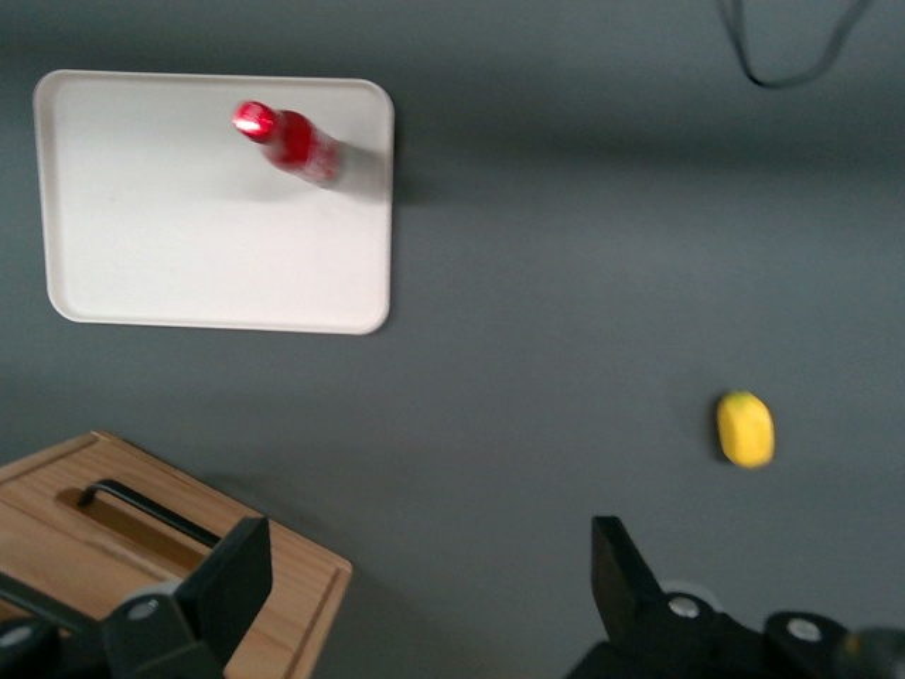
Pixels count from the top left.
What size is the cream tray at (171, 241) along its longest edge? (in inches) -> About 15.1 inches, I think.
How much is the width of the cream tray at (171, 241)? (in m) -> It measures about 0.267 meters.
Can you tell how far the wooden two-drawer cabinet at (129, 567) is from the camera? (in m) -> It's roughly 0.462 meters from the lens.
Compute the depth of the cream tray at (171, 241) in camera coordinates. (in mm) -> Roughly 594 millimeters from the viewpoint.
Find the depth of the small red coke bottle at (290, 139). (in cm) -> Depth: 43.6 centimeters.
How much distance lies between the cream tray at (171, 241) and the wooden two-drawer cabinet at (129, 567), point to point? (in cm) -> Looks like 33.3 centimeters.
